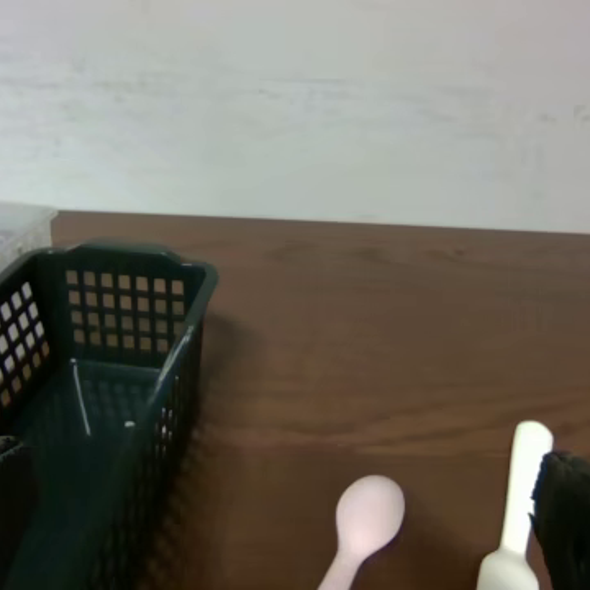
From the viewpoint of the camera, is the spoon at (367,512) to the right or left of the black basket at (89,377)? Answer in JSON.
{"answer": "right"}
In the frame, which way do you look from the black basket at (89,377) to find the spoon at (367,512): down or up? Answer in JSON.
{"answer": "down"}
